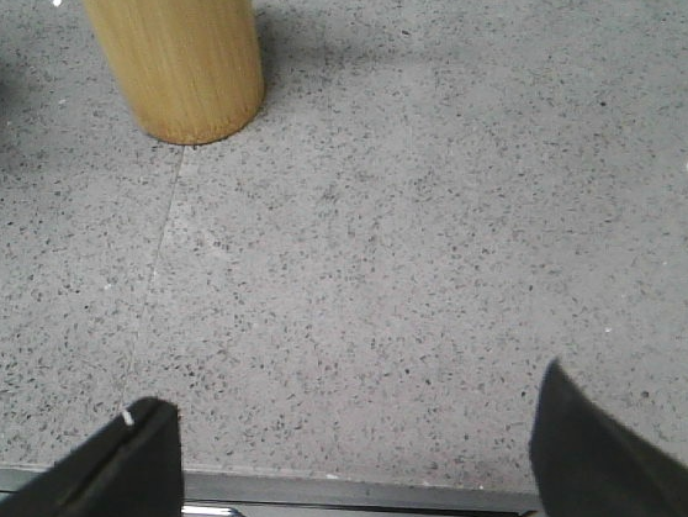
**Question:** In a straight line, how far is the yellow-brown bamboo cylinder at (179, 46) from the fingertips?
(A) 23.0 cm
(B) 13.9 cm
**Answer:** (A) 23.0 cm

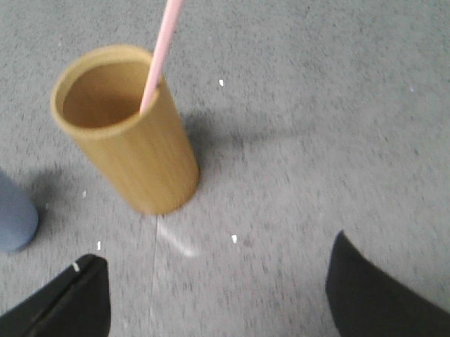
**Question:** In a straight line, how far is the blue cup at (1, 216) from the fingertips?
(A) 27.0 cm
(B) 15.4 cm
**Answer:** (A) 27.0 cm

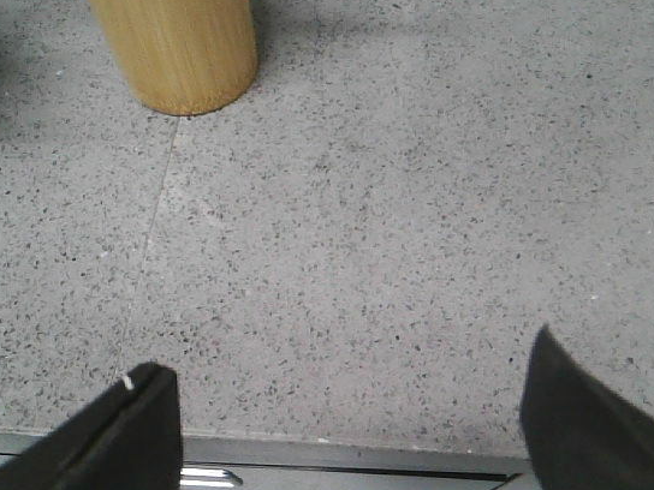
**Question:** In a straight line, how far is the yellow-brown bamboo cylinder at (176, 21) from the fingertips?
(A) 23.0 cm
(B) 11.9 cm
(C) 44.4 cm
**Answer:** (A) 23.0 cm

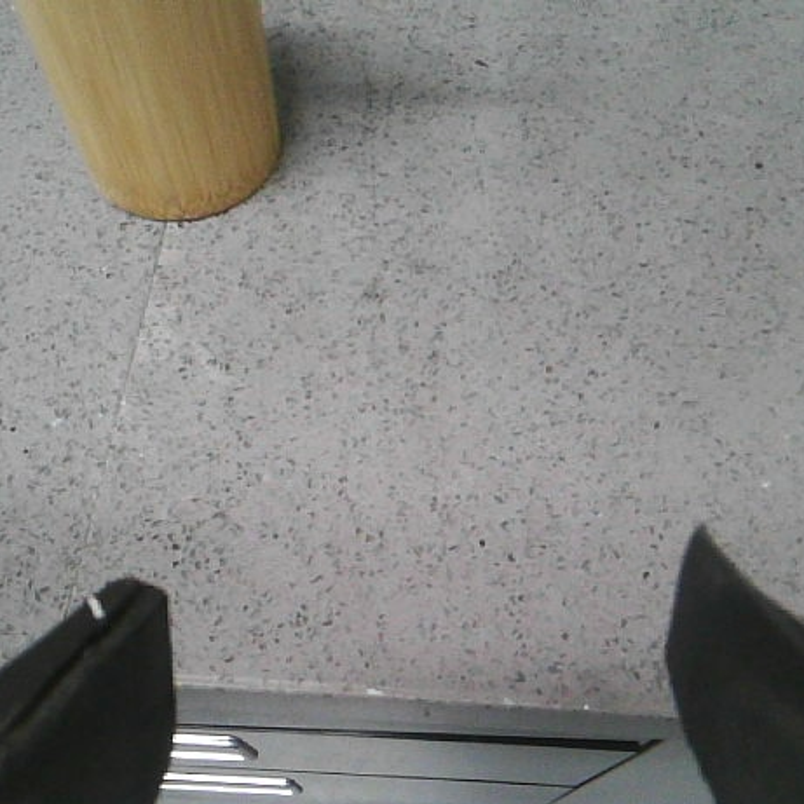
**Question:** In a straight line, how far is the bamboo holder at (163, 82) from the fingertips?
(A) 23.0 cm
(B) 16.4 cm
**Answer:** (A) 23.0 cm

